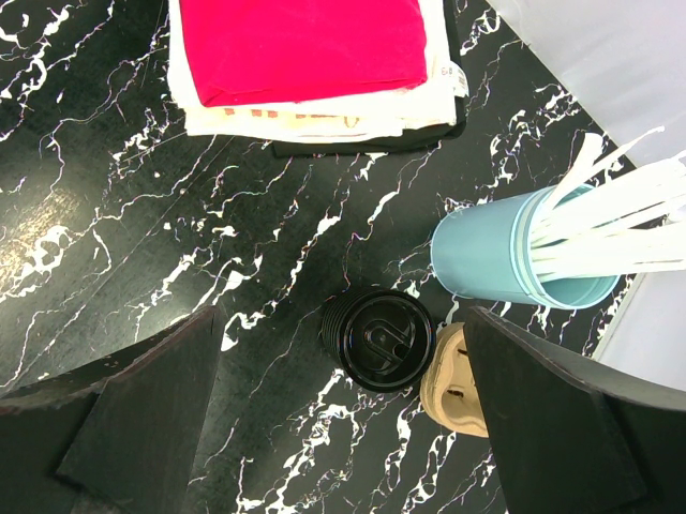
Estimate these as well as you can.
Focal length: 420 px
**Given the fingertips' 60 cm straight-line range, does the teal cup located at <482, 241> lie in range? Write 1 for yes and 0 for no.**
1

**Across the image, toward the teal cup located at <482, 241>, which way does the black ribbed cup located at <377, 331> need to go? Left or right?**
right

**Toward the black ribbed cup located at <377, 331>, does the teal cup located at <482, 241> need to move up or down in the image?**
down

